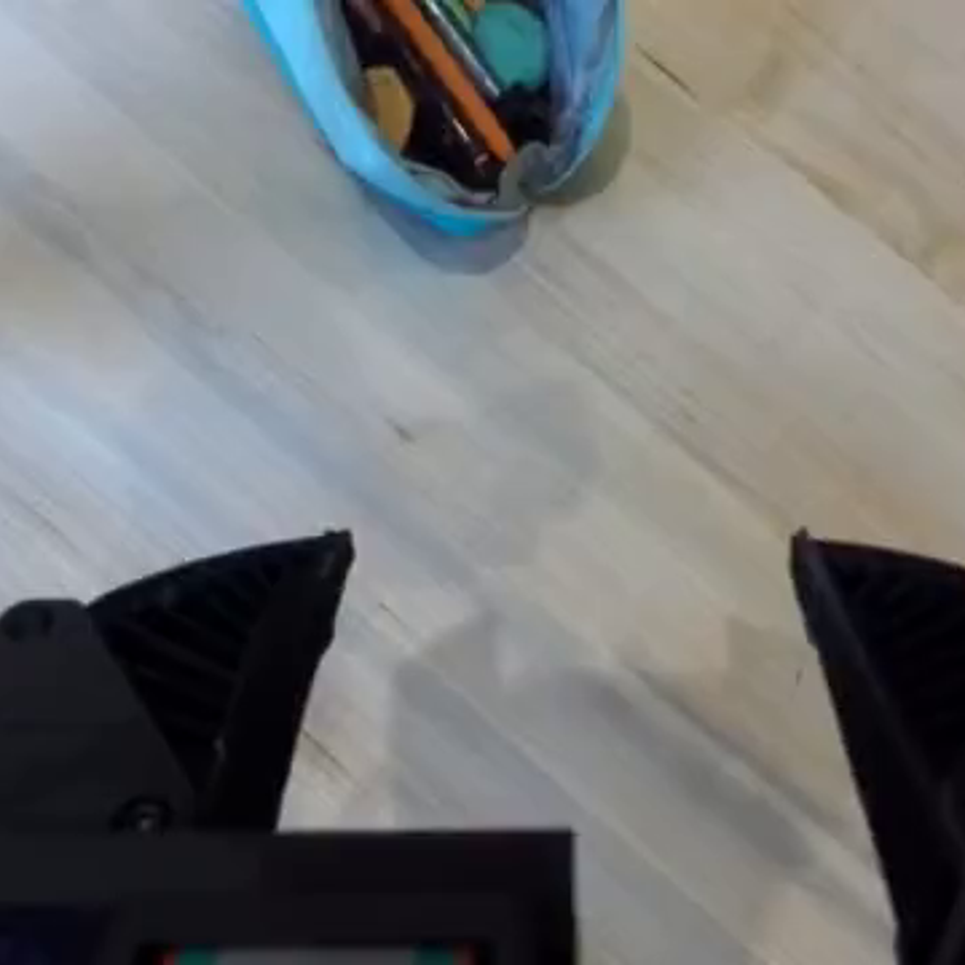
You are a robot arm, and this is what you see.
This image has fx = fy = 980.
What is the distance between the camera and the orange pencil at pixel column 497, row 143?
around 0.424m

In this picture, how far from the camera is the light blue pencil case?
around 0.396m

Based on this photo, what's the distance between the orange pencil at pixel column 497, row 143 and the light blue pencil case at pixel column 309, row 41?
around 0.085m

